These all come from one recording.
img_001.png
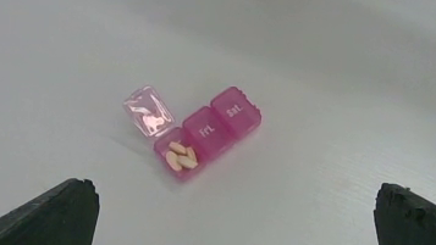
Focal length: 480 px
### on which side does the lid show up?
left

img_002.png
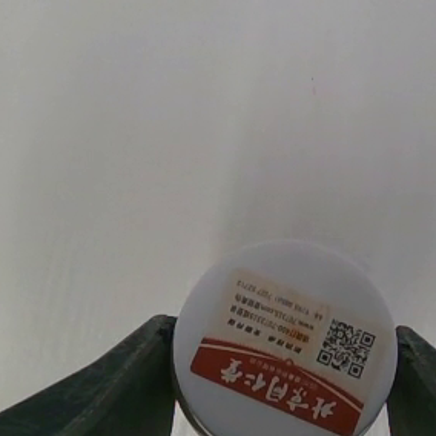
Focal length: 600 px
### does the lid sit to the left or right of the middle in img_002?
right

